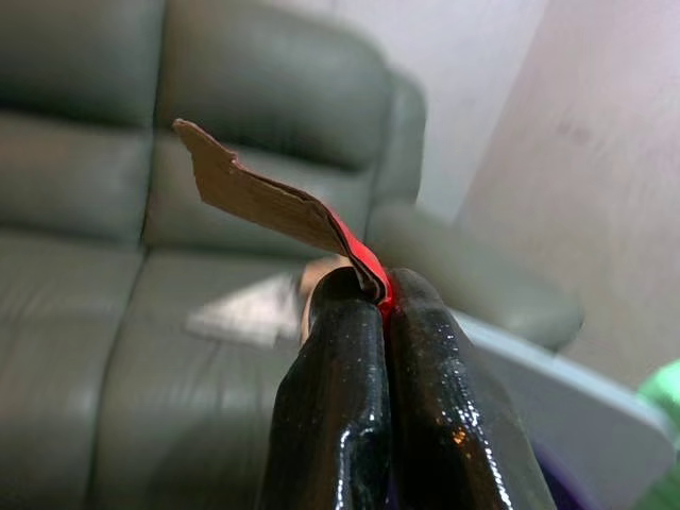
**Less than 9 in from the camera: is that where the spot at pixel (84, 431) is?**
No

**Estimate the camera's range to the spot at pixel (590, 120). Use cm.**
114.7

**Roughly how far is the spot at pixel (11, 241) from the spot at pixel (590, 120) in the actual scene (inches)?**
53.7

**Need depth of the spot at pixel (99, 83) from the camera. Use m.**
0.843

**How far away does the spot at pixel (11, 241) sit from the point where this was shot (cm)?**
79.4

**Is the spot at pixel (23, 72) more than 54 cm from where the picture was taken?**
Yes

